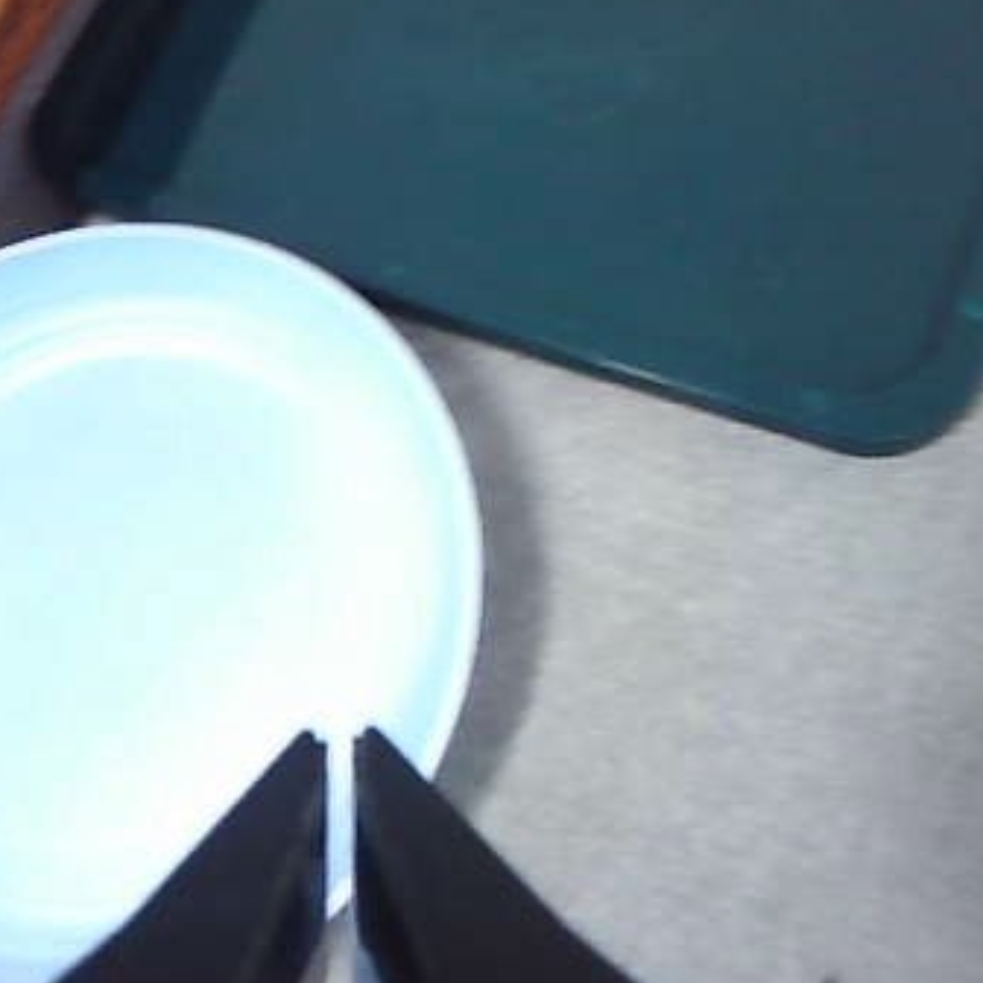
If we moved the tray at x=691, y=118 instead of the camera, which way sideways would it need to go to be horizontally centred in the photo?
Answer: left
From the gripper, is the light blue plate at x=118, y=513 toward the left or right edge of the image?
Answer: left
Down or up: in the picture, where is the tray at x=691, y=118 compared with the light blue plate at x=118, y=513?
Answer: up
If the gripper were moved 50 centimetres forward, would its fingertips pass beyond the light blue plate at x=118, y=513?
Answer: yes
